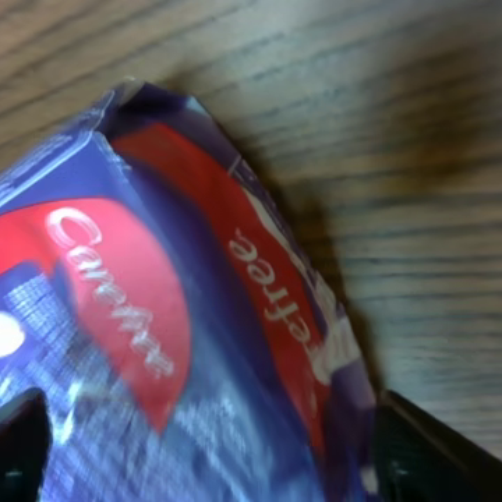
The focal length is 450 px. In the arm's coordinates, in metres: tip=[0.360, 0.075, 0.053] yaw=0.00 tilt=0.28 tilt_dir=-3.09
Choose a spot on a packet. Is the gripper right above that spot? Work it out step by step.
Packet: at (115, 286)
Where the gripper would land: (210, 407)
Error right in the picture ≈ -0.021 m
Error up in the picture ≈ 0.025 m
Picture right, in the arm's axes = (cos(yaw), sin(yaw)) = (cos(0.00), sin(0.00)) = (1.000, 0.000)
Picture up, in the arm's axes = (-sin(yaw), cos(yaw)) = (0.000, 1.000)
Move = error right × picture right + error up × picture up = -0.021 × (1.000, 0.000) + 0.025 × (0.000, 1.000) = (-0.021, 0.025) m
Target = tip + move = (0.360, 0.075) + (-0.021, 0.025) = (0.339, 0.100) m
Distance to move = √((-0.021)² + 0.025²) = 0.033 m
Lined up (within 0.02 m)? 0.033 ≥ 0.02, so no
